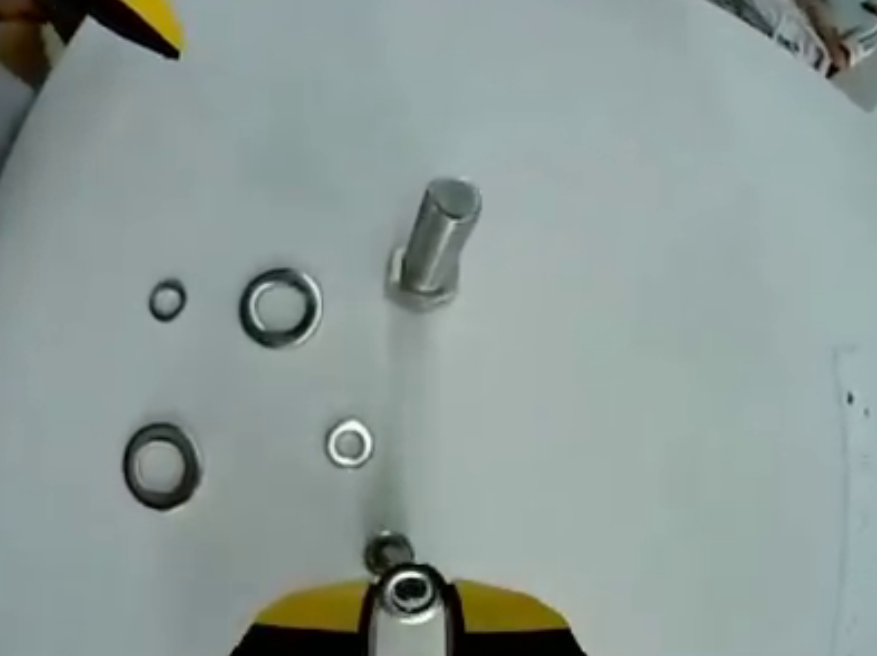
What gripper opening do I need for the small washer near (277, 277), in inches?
Around 1.4 in, I'd say.

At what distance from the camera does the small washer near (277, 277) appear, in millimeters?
The depth is 196 mm.

